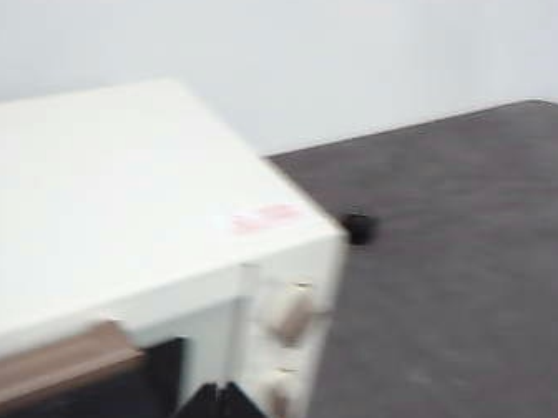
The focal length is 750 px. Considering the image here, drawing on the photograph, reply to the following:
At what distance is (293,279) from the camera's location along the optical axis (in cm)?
43.5

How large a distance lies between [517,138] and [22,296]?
798 mm

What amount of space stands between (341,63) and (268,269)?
51.2 centimetres

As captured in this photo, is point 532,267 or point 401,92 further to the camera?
point 401,92

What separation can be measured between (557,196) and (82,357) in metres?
0.700

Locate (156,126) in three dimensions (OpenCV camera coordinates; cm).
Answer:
(-8.2, -5.5, 50.5)

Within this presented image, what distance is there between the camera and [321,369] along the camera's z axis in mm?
625

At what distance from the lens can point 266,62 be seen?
0.821m

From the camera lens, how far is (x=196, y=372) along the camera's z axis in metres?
0.442

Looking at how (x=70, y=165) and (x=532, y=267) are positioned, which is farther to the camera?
(x=532, y=267)

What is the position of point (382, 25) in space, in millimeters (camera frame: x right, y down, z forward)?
(116, -207, 883)

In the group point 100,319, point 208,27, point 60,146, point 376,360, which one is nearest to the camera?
point 100,319

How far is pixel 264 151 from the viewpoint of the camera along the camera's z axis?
2.925 feet

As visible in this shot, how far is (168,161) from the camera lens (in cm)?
47.1

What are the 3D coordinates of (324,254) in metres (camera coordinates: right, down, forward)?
(0.026, 0.027, 0.439)

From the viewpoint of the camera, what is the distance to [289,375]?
0.488 meters

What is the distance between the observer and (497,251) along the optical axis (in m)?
0.798

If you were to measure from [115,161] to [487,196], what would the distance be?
54.1cm

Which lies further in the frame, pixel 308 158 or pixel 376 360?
pixel 308 158

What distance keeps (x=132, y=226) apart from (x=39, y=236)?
0.050m

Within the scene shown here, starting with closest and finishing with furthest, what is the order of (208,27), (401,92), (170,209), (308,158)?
(170,209), (208,27), (308,158), (401,92)

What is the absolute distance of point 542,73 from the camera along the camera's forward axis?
1.104 m

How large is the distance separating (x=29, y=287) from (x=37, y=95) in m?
0.375
